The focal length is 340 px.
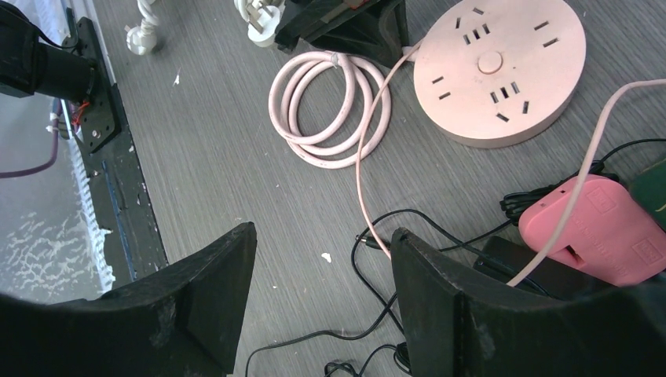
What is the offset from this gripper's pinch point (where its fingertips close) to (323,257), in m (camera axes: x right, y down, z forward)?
(-0.001, 0.038, 0.148)

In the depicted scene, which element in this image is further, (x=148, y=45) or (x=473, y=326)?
(x=148, y=45)

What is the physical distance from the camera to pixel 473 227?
24.3 centimetres

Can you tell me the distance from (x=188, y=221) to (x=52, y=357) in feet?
1.16

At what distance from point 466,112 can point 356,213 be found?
11.5 centimetres

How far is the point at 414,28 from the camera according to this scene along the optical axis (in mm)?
273

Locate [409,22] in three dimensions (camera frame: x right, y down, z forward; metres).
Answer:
(0.066, -0.139, 0.275)

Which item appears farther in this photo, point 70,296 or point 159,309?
point 70,296

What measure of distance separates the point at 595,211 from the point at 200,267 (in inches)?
8.07

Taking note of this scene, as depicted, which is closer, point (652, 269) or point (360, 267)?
point (652, 269)

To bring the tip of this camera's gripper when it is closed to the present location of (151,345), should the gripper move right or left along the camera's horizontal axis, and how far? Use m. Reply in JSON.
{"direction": "left", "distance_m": 0.030}

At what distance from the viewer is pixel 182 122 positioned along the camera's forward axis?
39.1 cm

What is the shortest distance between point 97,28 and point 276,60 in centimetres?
34.1

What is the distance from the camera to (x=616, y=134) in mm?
209

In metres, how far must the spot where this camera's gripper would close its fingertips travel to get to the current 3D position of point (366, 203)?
0.14

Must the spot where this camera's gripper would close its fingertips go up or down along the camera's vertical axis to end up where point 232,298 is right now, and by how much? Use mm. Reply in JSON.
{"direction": "down", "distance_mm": 18}

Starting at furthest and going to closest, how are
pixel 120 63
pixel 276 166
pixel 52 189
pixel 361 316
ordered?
pixel 52 189, pixel 120 63, pixel 276 166, pixel 361 316

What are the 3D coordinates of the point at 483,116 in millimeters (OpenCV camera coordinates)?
(100, -49, 220)

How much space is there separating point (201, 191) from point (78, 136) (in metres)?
0.26

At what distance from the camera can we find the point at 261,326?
323mm

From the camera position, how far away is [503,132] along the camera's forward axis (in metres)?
0.22

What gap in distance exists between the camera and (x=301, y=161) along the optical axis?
31.4 cm

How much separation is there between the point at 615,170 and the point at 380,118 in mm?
159

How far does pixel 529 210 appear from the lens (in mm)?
206

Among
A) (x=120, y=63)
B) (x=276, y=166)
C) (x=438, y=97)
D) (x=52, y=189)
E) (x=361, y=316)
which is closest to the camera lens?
(x=438, y=97)

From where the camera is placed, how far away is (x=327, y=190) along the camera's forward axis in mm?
299

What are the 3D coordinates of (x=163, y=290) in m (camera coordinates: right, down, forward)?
(-0.037, 0.022, 0.077)
